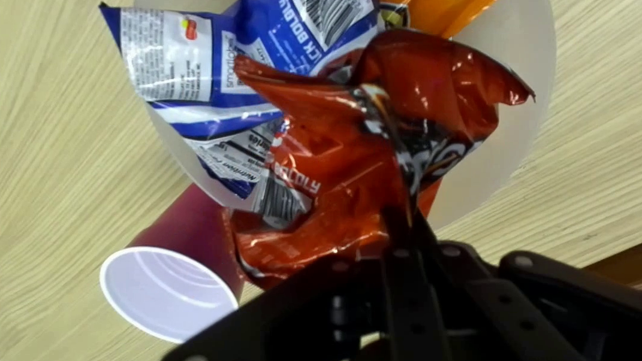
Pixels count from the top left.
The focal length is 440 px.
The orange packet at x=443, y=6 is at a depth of 0.208 m.
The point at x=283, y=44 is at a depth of 0.212 m.
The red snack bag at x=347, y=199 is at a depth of 0.154 m.
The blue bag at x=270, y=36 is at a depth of 0.214 m.
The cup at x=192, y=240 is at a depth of 0.269 m.
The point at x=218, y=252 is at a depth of 0.272 m.
